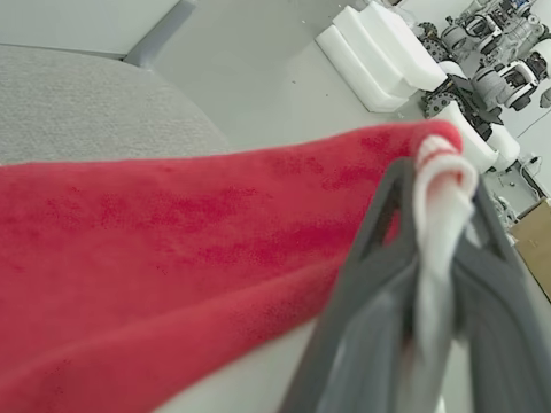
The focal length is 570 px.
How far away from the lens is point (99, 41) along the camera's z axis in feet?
3.27

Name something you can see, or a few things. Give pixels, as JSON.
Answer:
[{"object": "jersey", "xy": [21, 267]}]

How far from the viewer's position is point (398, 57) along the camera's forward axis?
2055 mm

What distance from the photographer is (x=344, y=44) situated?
2.13 m

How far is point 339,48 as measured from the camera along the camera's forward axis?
7.025 feet

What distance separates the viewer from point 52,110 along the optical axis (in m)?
0.42

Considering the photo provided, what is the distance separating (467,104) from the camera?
275.5 cm

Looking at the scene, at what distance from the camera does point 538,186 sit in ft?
9.91

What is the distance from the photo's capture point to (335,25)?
2158mm
